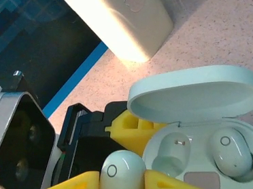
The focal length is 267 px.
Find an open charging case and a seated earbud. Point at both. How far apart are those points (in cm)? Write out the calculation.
Open charging case: pixel (209, 156), depth ≈ 12.0 cm
Seated earbud: pixel (231, 151), depth ≈ 11.1 cm
Offset in the image plane ≈ 0.8 cm
Depth offset = 12.0 - 11.1 = 0.9 cm
Straight-line distance = √(offset in the image plane² + depth offset²) = √(0.8² + 0.9²) = 1.2 cm
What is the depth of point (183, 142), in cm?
13.1
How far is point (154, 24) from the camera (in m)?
0.531
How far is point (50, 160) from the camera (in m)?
0.166
